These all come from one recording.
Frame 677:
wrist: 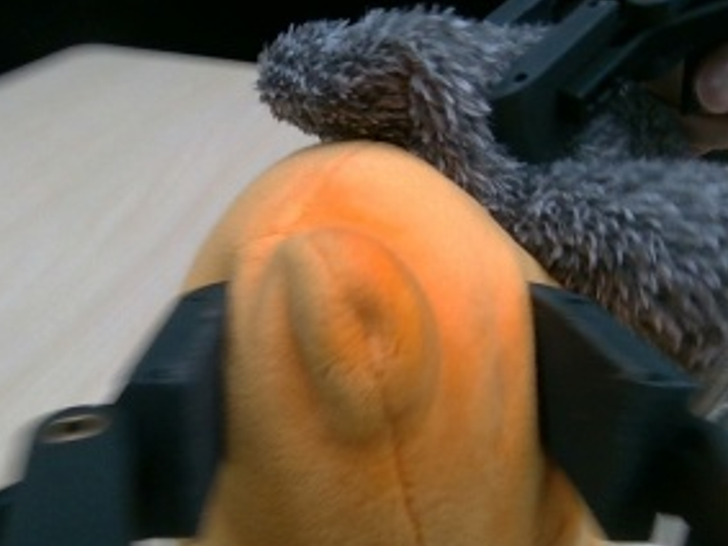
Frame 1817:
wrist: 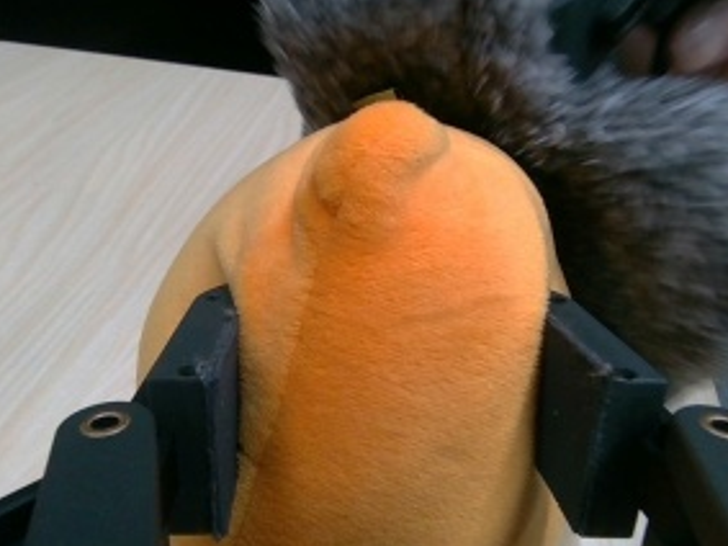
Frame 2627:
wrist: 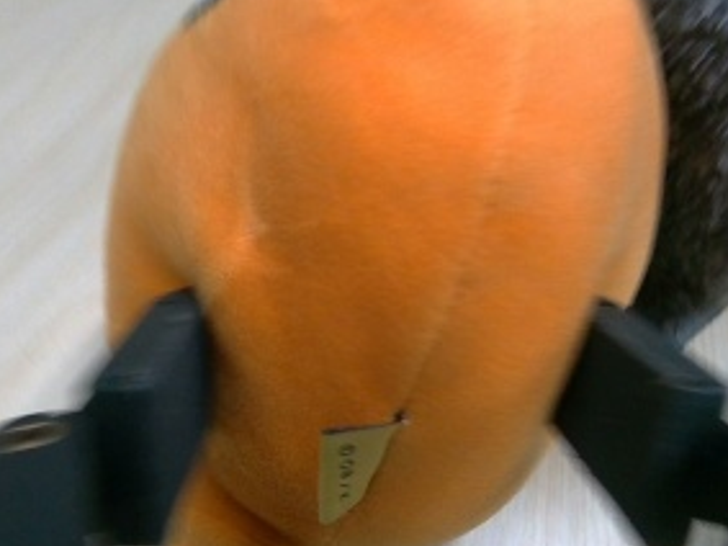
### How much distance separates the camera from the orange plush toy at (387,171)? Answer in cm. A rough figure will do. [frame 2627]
Approximately 7 cm

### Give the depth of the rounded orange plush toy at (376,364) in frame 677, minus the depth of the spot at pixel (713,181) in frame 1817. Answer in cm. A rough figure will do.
-4 cm

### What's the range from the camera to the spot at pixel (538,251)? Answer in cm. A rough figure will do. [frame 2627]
Approximately 7 cm

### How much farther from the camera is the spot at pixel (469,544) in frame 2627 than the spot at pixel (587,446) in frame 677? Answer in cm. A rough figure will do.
6 cm

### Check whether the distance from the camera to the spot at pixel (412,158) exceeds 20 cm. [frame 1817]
No

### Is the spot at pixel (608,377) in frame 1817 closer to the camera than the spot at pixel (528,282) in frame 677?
Yes

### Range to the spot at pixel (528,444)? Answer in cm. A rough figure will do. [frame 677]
Approximately 9 cm

